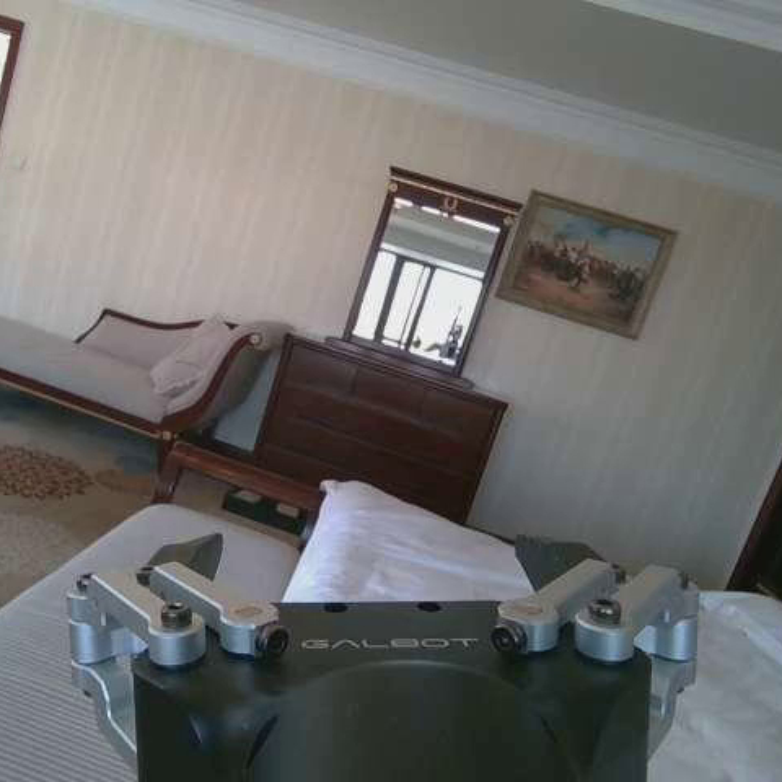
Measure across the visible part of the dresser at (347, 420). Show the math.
True span ≈ 113.7 cm
Edge pixels: (271, 395), (484, 466)
Apparent span = √((484 - 271)² + (466 - 395)²) = 225 px
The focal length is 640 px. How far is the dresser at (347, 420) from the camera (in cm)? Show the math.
Depth = focal length · true span / apparent span = 640 · 113.7 / 225 = 323.4 cm
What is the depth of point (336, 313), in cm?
370.4
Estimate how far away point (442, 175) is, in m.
3.546
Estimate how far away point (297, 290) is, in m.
3.718
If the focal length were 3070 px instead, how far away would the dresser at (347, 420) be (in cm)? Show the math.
Depth = focal length · true span / apparent span = 3070 · 113.7 / 225 = 1551.4 cm
